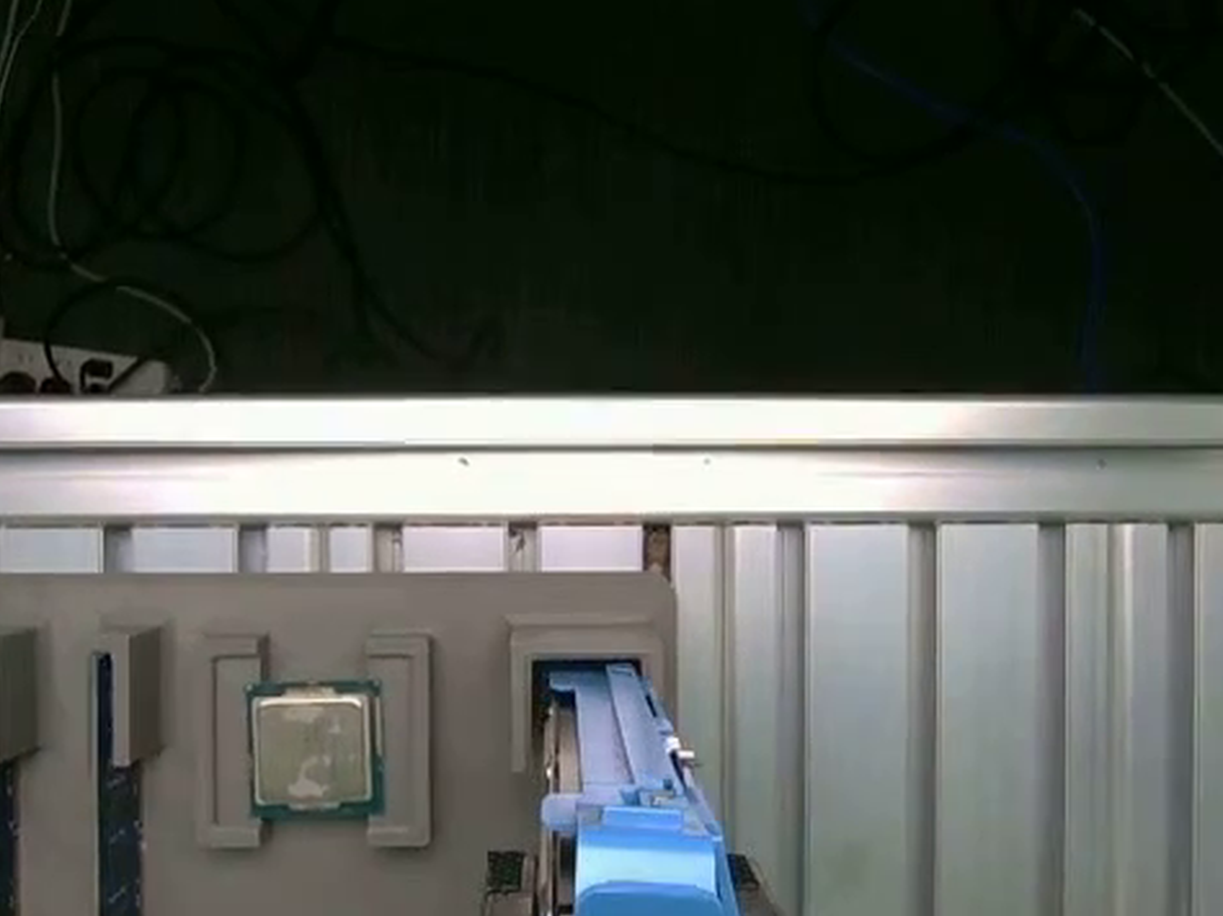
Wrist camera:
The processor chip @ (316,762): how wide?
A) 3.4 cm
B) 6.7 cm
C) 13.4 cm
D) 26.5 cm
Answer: A
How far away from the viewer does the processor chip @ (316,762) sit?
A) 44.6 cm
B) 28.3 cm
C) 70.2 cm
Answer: B
